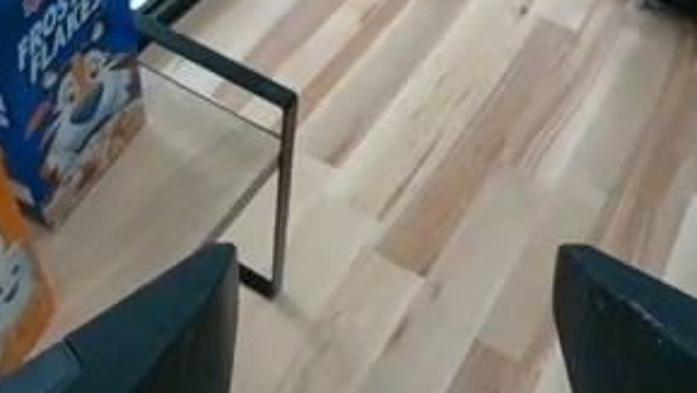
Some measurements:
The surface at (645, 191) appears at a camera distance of 57 cm.
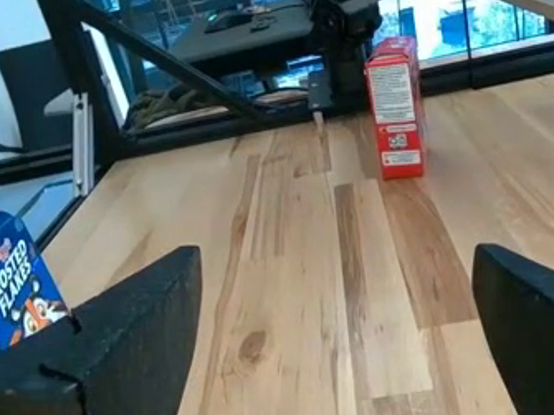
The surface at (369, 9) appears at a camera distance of 67 cm.
